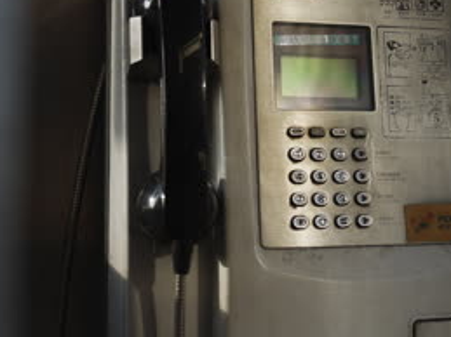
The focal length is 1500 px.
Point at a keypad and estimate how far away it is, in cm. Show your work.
Pixel: (329, 178)
Edges: (319, 125), (336, 228)
Apparent span = √((336 - 319)² + (228 - 125)²) = 104 px
Real span ≈ 7.7 cm
Distance = focal length · real span / apparent span = 1500 · 7.7 / 104 = 111.1 cm
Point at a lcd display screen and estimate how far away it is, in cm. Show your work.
Pixel: (323, 66)
Edges: (274, 51), (371, 84)
Apparent span = √((371 - 274)² + (84 - 51)²) = 102 px
Real span ≈ 7.9 cm
Distance = focal length · real span / apparent span = 1500 · 7.9 / 102 = 116.2 cm
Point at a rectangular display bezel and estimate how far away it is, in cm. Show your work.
Pixel: (326, 52)
Edges: (272, 42), (373, 87)
Apparent span = √((373 - 272)² + (87 - 42)²) = 111 px
Real span ≈ 8.5 cm
Distance = focal length · real span / apparent span = 1500 · 8.5 / 111 = 114.9 cm
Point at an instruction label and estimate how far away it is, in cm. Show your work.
Pixel: (417, 84)
Edges: (410, 30), (425, 136)
Apparent span = √((425 - 410)² + (136 - 30)²) = 107 px
Real span ≈ 8.3 cm
Distance = focal length · real span / apparent span = 1500 · 8.3 / 107 = 116.4 cm
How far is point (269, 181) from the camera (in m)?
1.10
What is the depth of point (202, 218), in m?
1.07
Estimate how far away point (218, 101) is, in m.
1.10
